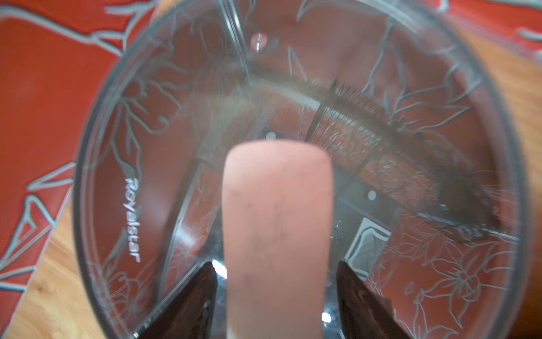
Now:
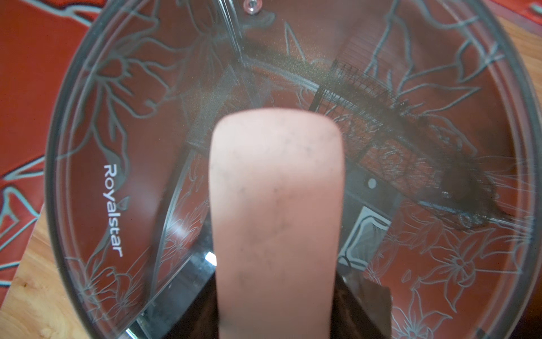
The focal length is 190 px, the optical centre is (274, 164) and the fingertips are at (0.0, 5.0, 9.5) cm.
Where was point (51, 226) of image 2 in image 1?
[75, 234]
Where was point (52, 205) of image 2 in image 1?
[77, 215]
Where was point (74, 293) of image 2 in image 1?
[92, 296]
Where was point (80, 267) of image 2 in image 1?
[97, 272]
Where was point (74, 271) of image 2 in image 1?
[92, 275]
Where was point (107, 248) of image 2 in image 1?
[121, 254]
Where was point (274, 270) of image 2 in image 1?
[274, 273]
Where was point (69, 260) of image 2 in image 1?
[88, 265]
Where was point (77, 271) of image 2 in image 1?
[95, 275]
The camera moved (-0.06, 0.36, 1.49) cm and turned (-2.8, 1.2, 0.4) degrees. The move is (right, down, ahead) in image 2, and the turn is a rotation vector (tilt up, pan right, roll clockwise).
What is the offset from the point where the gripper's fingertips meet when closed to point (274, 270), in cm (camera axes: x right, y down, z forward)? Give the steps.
Same point in image 1: (274, 273)
Lens distortion: small
Corrected for the turn = (274, 273) rotated by (2.8, -1.2, -0.4) degrees = (271, 261)
Parallax in y = 261 - 270 = -9 px, too small to triangulate
Depth by eye ~ 7.2 cm
Right of the camera ~ 0.0 cm
Down from the camera ~ 3.8 cm
From the fingertips = (right, down, depth) - fingertips = (0.0, 3.8, 7.2) - (0.0, 5.0, 9.5) = (0.0, -1.2, -2.3) cm
Between the fingers? no
